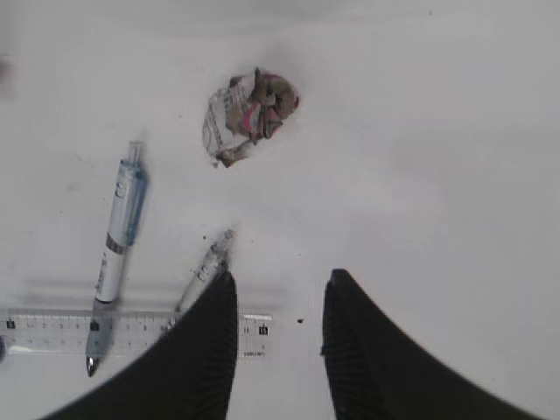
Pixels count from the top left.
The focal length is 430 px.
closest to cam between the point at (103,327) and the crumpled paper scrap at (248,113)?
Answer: the crumpled paper scrap at (248,113)
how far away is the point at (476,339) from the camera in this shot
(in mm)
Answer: about 263 millimeters
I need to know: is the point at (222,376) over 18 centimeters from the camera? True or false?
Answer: false
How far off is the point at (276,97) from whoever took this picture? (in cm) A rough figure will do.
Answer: about 22 centimeters
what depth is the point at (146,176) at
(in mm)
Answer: about 244 millimeters
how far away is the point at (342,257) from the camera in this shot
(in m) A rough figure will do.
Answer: about 0.25 meters
